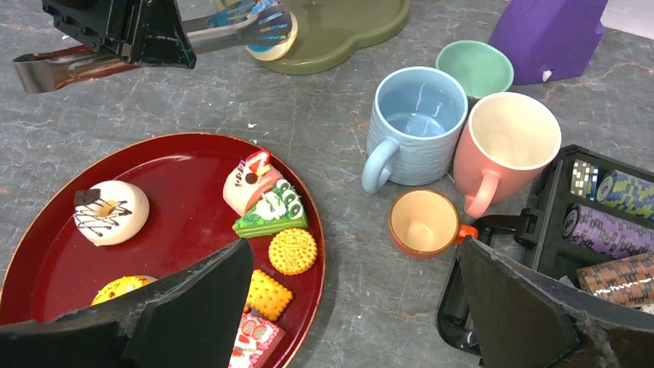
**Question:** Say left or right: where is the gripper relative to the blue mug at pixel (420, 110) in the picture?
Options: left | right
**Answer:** left

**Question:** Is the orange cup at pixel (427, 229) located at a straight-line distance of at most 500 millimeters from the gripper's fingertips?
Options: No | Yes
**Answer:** Yes

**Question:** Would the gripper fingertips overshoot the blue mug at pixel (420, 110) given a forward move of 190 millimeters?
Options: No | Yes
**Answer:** No

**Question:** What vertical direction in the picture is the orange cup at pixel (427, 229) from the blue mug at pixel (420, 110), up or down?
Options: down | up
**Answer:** down

